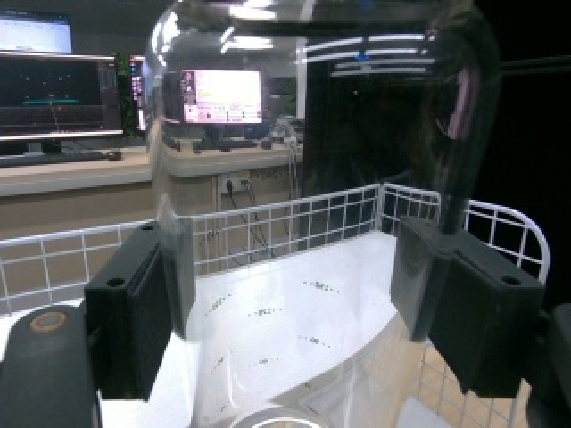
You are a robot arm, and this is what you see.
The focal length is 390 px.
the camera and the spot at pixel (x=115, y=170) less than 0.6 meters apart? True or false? false
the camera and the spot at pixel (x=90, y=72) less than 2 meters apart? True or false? true
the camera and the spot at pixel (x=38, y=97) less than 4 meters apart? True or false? true
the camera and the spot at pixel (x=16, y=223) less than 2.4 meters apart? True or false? true
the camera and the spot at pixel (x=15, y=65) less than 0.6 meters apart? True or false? false
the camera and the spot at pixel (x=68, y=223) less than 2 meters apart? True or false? true
